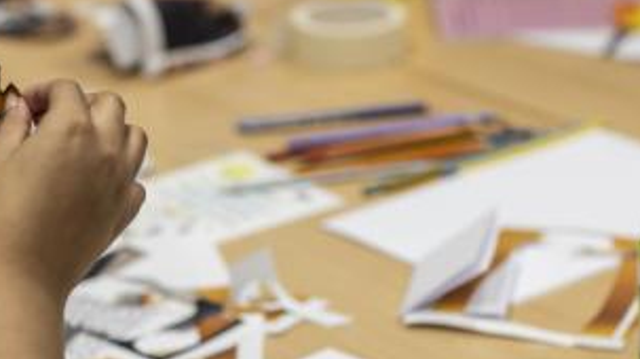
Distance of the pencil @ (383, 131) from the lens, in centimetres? 200.6 centimetres.
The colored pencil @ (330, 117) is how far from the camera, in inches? 81.4 inches.
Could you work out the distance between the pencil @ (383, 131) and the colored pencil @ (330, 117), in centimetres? 7.6 centimetres.
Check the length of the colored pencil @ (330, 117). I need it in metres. 0.160 metres.
